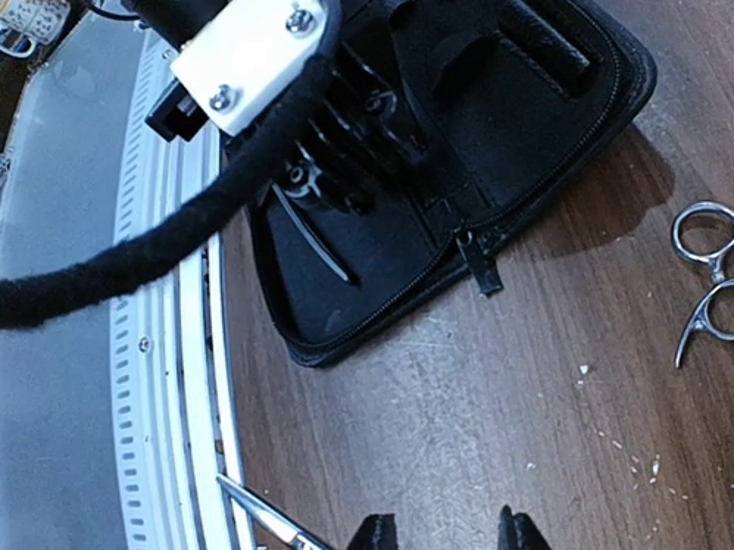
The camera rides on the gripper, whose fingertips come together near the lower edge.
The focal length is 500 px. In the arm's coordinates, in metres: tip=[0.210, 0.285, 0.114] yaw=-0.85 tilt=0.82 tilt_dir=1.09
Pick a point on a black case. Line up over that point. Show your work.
Black case: pixel (524, 77)
Spot straight below the gripper: (542, 484)
Gap right in the picture: about 0.013 m (measured parallel to the ground, though from here the point appears left of the landing spot)
Gap up in the picture: about 0.165 m
Picture right, in the arm's axes = (cos(yaw), sin(yaw)) = (cos(-0.85), sin(-0.85)) = (0.660, -0.751)
Picture up, in the arm's axes = (-sin(yaw), cos(yaw)) = (0.751, 0.660)
Move = gap right * picture right + gap up * picture up = 0.013 * (0.660, -0.751) + 0.165 * (0.751, 0.660) = (0.132, 0.099) m
Goal = tip + move = (0.210, 0.285) + (0.132, 0.099) = (0.342, 0.384) m
Length of the move = sqrt(0.132^2 + 0.099^2) = 0.165 m
Lined up to begin with (within 0.02 m)? 0.165 >= 0.02, so no
